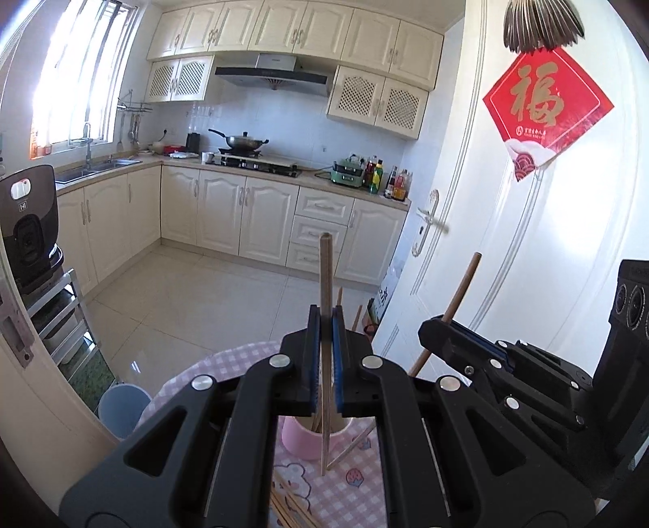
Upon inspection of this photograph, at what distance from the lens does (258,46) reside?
55.47 inches

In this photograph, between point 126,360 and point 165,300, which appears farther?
point 165,300

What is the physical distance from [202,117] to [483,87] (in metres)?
2.352

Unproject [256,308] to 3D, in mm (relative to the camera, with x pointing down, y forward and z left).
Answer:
(379, 1570, 460)

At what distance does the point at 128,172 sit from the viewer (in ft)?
4.152

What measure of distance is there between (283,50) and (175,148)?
133.4cm

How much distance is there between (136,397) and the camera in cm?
57.3

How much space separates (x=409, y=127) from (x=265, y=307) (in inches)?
68.49

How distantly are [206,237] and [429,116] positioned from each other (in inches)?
80.08

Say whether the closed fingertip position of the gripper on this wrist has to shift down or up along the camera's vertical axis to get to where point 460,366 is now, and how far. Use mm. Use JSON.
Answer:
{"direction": "down", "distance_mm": 23}

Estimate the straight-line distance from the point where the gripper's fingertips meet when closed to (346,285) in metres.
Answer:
1.945

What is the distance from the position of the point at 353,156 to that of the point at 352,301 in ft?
4.093

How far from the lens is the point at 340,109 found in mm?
1727

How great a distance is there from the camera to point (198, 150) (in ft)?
6.777

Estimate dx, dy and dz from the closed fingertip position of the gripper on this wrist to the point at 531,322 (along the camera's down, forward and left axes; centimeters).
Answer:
(11.0, 23.2, -41.2)

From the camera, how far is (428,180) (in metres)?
1.544

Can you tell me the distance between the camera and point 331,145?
2.098 meters

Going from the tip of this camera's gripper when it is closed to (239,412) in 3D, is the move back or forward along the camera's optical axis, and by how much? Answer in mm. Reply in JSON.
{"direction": "back", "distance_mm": 75}

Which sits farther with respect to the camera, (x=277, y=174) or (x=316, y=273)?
(x=316, y=273)

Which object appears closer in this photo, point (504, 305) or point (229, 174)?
point (504, 305)

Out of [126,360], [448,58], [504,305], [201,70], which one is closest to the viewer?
[504,305]

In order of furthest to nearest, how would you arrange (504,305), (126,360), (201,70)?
(201,70) > (126,360) > (504,305)

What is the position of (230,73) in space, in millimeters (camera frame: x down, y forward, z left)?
(-1351, 1460, 735)

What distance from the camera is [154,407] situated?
258mm

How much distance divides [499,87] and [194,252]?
226.4cm

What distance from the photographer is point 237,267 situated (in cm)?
194.6

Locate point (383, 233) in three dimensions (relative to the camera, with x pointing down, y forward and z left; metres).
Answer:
(-0.129, 1.850, -0.428)
